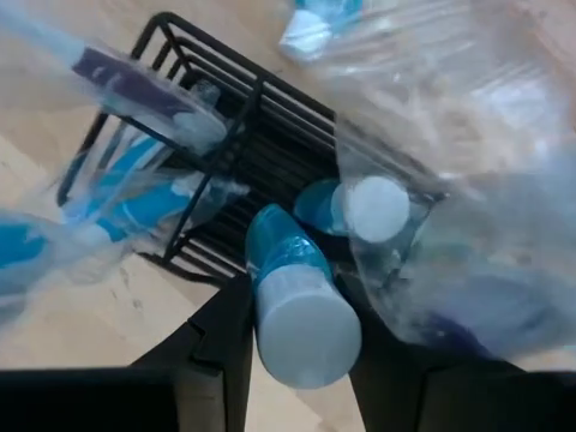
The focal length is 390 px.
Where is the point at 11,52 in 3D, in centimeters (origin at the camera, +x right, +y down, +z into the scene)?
(-14.7, -8.7, 19.6)

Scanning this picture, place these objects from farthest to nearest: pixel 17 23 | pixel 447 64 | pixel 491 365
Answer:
pixel 447 64 > pixel 17 23 > pixel 491 365

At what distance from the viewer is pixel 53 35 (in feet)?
0.649

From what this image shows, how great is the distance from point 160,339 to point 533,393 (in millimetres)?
218

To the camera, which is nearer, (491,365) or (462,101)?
(491,365)

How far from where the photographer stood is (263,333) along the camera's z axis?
0.256 ft

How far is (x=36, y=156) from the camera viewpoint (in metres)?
0.204

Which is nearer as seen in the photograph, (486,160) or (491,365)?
(491,365)

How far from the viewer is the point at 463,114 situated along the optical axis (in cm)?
23.5

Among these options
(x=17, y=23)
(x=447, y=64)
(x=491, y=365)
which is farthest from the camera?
(x=447, y=64)

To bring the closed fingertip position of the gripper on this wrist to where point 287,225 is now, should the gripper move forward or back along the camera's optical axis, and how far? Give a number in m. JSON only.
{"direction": "forward", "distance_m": 0.023}

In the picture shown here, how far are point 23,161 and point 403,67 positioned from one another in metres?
0.220

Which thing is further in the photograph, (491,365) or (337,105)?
(337,105)

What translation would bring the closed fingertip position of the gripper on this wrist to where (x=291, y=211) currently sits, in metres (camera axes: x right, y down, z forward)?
(-0.001, -0.023, 0.118)

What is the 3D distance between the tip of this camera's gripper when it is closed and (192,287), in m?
0.130

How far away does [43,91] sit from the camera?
7.89 inches

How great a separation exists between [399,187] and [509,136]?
14.5 centimetres

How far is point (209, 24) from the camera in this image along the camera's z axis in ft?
0.686

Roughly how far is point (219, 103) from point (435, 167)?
0.132 metres

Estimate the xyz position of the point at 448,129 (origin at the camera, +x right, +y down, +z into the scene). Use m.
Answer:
(0.093, -0.051, 0.235)

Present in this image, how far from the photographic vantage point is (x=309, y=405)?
0.243 metres

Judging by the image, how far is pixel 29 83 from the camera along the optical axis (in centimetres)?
19.9

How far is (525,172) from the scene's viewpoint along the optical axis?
24.5 centimetres

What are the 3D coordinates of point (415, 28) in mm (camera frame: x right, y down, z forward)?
(72, -106, 225)

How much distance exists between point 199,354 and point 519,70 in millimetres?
254

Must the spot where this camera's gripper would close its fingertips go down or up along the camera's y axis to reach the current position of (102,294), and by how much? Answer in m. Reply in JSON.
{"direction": "down", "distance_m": 0.026}

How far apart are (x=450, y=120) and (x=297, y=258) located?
0.177 m
